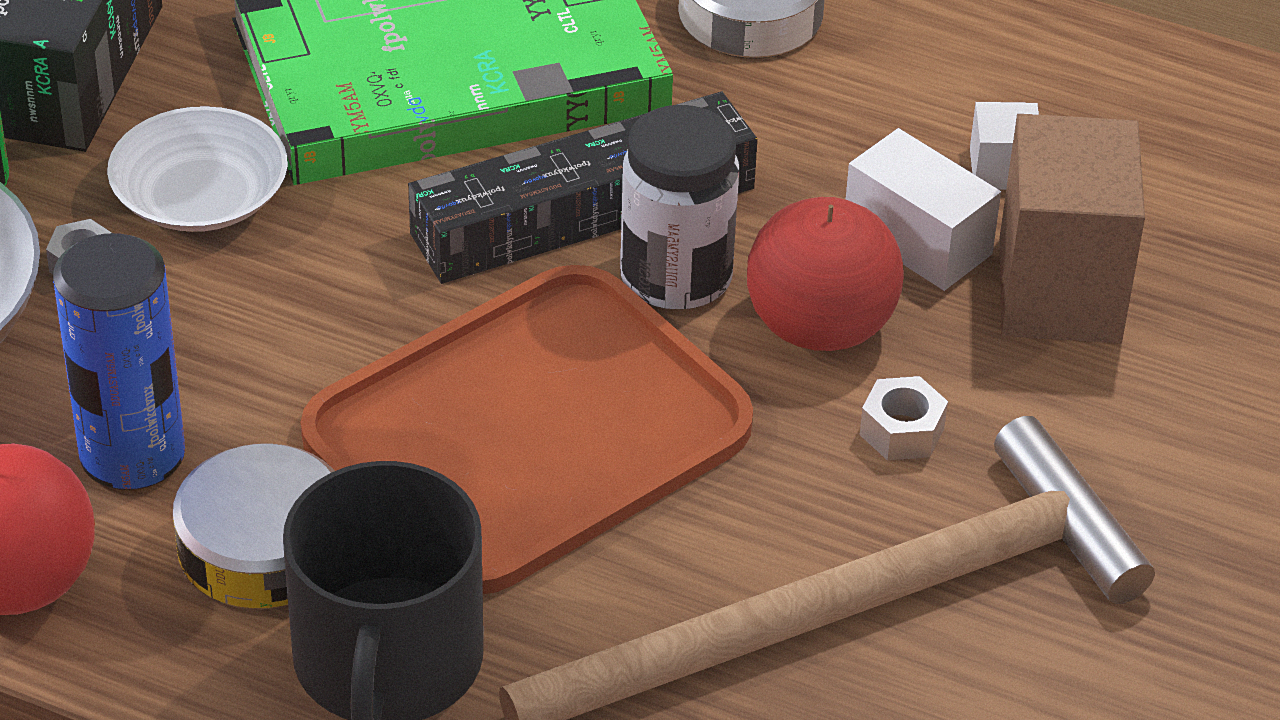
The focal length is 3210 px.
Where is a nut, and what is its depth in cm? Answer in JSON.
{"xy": [906, 403], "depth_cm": 165.6}
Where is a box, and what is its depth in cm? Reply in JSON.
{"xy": [539, 197], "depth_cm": 171.6}
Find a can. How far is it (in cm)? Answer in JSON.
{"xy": [241, 521], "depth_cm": 155.3}
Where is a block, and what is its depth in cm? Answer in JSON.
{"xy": [927, 206], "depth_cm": 170.8}
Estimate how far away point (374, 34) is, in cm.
182.6
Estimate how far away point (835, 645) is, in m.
1.553
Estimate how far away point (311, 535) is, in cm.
152.0
